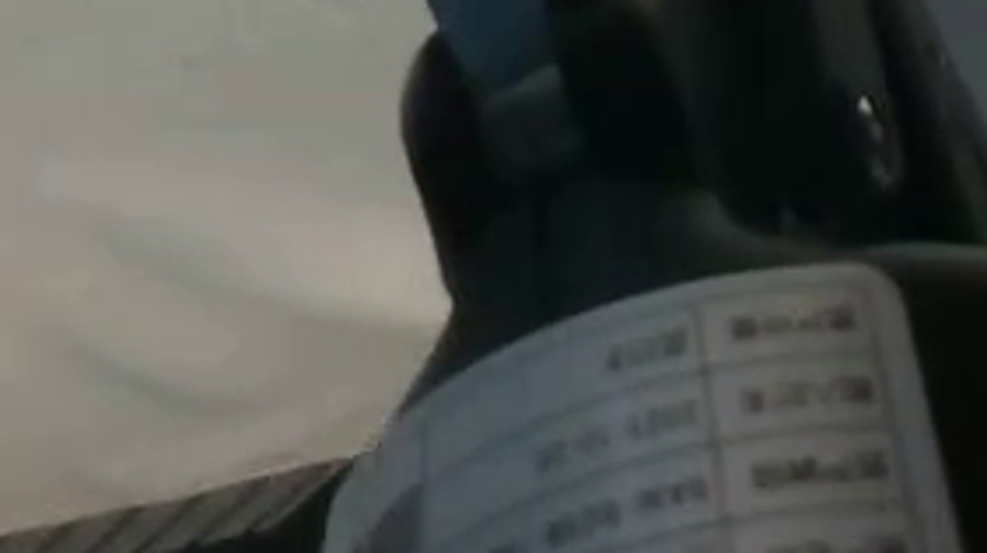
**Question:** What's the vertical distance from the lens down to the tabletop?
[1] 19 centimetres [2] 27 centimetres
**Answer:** [2]

